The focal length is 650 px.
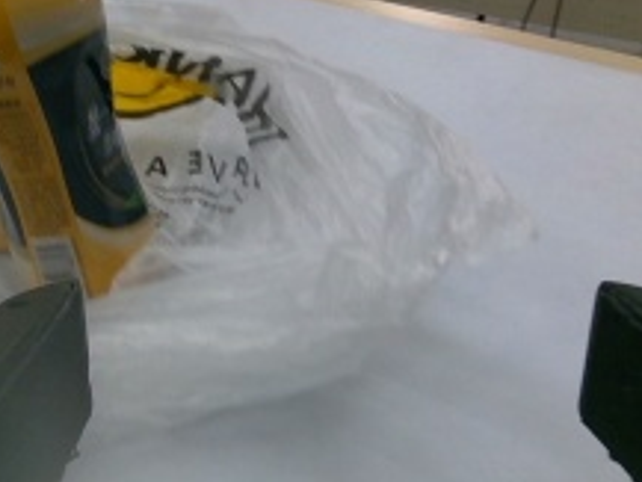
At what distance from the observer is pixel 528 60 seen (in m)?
0.432

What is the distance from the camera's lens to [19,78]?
19.1 cm

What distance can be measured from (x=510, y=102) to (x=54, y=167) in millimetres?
272

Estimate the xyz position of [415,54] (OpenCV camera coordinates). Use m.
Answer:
(0.062, -0.124, 0.442)

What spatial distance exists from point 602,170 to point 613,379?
270mm

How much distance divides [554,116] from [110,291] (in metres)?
0.266

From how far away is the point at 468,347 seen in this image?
0.245 metres

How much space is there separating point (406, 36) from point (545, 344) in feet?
0.935

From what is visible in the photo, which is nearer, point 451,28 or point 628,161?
point 628,161

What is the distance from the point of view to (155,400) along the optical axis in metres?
0.220

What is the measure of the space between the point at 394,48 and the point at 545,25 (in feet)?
4.198

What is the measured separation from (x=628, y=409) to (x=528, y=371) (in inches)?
6.13

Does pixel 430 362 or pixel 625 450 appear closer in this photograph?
pixel 625 450

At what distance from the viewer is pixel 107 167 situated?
0.230 m

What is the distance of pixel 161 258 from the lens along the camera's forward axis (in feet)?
0.808

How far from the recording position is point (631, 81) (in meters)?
0.406

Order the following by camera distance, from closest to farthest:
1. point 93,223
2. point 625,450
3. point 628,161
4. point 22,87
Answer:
point 625,450 → point 22,87 → point 93,223 → point 628,161

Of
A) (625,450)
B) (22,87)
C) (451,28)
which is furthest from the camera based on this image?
(451,28)

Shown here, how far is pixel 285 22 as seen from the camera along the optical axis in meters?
0.493

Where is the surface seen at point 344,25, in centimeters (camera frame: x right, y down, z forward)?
(1.6, -15.8, 48.3)

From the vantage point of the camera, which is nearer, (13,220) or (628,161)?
(13,220)

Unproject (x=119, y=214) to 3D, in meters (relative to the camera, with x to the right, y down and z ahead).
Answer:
(-0.076, -0.010, 0.240)

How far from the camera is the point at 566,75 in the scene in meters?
0.413
